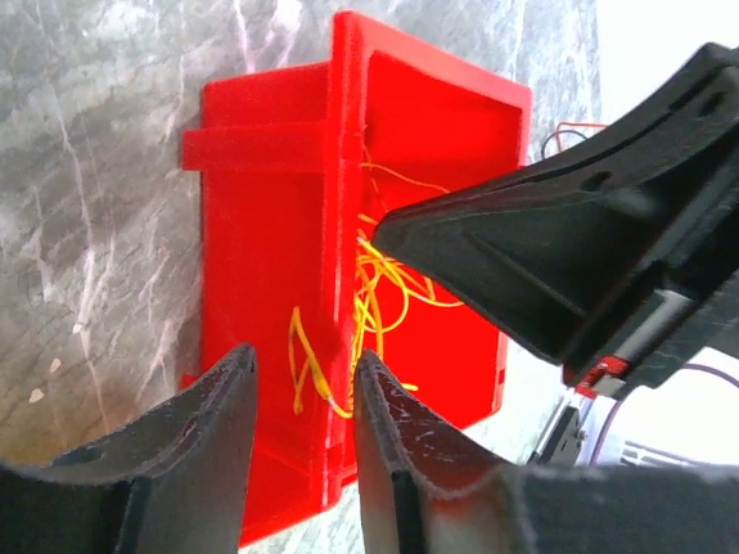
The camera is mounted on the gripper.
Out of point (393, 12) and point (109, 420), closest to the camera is point (109, 420).
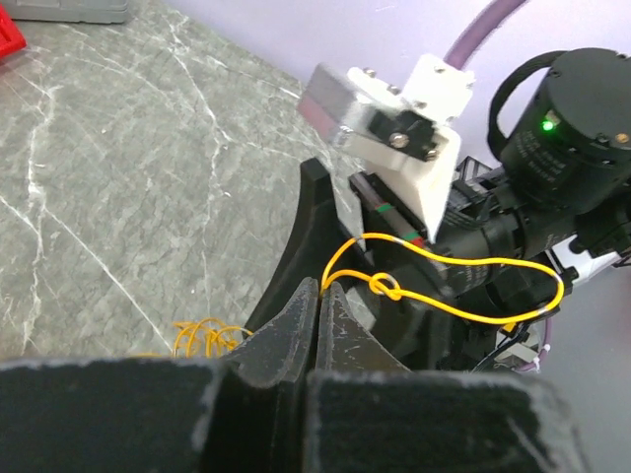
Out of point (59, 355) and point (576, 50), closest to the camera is point (576, 50).
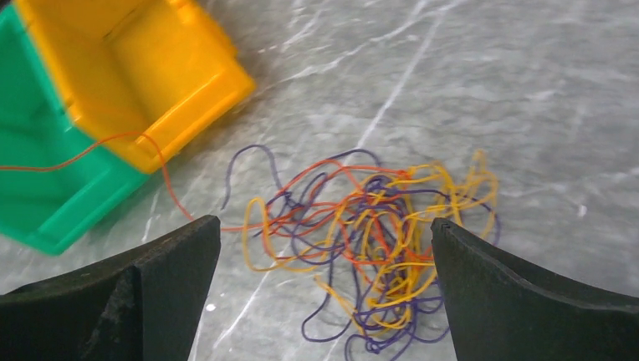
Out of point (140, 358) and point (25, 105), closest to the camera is point (140, 358).
